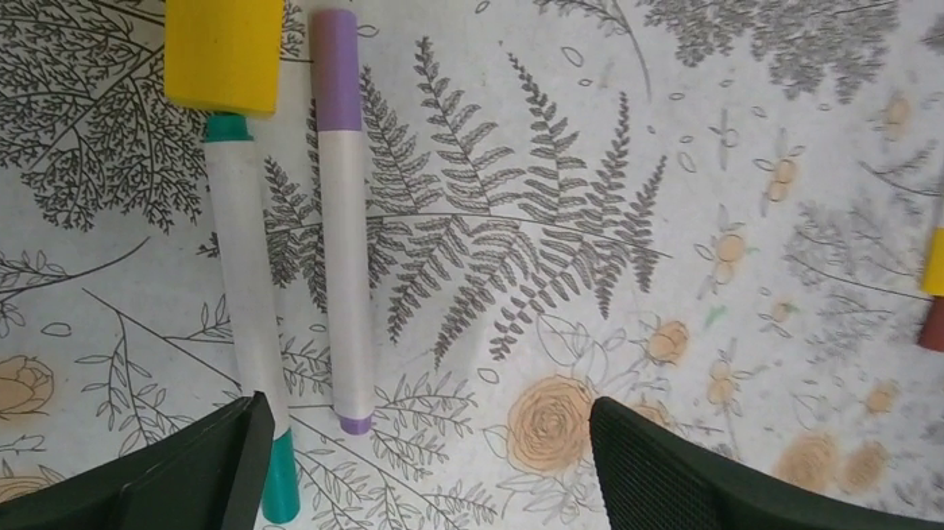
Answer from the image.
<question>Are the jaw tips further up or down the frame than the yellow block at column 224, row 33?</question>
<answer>down</answer>
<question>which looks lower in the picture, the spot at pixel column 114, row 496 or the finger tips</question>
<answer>the spot at pixel column 114, row 496</answer>
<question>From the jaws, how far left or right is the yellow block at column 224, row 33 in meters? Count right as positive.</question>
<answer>-0.046</answer>
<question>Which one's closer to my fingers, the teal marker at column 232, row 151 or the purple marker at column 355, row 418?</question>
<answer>purple marker</answer>
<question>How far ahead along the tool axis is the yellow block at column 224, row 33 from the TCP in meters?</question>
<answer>0.054</answer>
